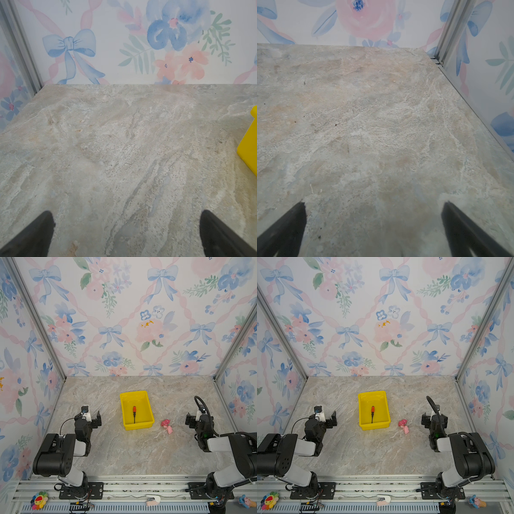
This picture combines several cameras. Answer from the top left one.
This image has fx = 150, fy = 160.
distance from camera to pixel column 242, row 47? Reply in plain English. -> Pixel column 242, row 47 sits about 40.5 cm away.
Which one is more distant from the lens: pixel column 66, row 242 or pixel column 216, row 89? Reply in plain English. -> Pixel column 216, row 89 is the farther one.
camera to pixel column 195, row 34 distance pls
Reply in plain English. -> It's about 39.2 cm away.
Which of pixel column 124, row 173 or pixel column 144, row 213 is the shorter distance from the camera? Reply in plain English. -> Pixel column 144, row 213 is closer.
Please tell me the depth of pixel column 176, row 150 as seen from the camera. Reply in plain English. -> Around 25.8 cm.
